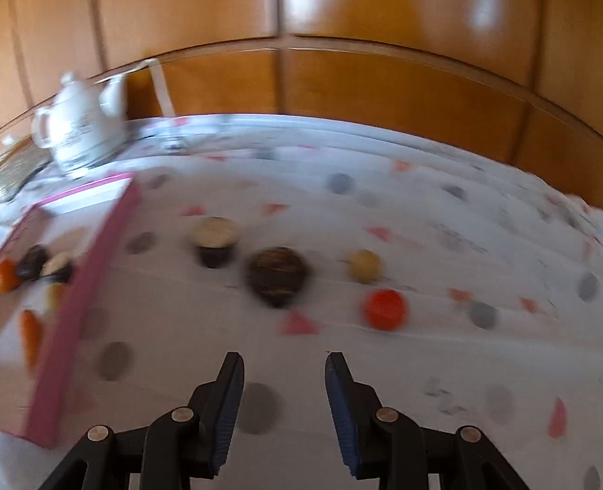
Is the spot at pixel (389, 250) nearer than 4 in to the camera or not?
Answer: no
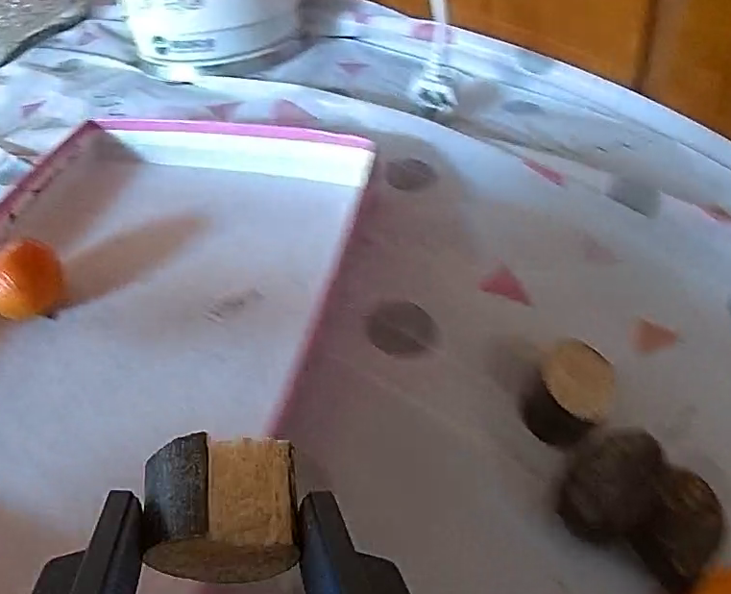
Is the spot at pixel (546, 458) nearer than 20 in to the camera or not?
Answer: yes
